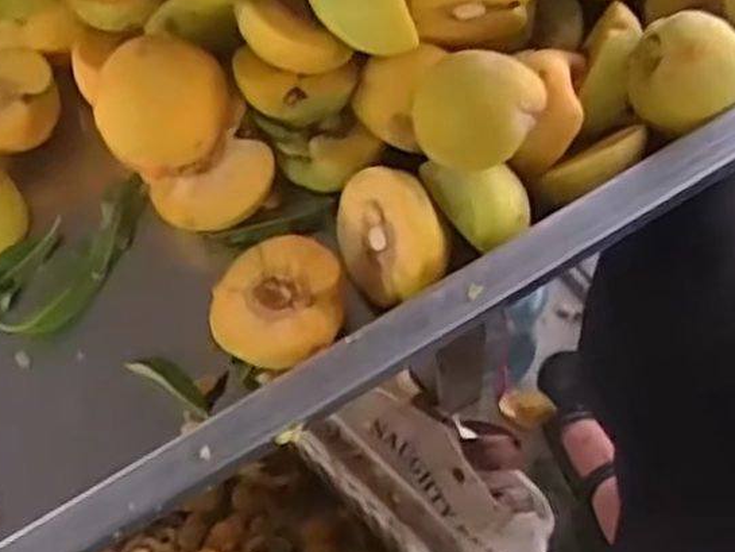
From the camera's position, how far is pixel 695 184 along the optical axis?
0.402m

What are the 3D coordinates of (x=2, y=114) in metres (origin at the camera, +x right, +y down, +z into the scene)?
(-0.192, -0.085, 0.476)

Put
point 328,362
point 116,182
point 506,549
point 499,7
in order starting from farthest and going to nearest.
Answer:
1. point 506,549
2. point 116,182
3. point 499,7
4. point 328,362

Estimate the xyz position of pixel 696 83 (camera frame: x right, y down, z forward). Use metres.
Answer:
(0.147, -0.086, 0.412)

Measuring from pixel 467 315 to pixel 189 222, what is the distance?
0.152m

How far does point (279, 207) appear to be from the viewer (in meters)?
0.465

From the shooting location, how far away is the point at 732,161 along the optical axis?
406mm

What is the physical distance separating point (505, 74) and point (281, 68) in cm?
10.7

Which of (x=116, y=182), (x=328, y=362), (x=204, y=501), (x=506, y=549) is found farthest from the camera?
(x=204, y=501)

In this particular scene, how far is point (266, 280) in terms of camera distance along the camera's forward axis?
423 millimetres

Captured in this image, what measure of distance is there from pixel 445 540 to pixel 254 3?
419 mm

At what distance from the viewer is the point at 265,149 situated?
446 millimetres

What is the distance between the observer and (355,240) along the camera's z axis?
440 mm

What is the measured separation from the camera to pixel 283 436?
373 mm

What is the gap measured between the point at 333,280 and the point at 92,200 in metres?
0.146

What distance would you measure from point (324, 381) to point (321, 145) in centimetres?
12.5

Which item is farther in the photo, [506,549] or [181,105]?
[506,549]

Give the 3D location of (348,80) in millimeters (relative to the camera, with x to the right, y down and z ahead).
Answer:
(-9, -94, 441)

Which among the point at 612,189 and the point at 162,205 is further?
the point at 162,205

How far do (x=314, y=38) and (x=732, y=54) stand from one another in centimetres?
18.9

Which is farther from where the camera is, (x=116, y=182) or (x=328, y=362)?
(x=116, y=182)

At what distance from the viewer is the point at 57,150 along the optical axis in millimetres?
478

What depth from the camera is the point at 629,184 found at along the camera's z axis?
1.345 feet
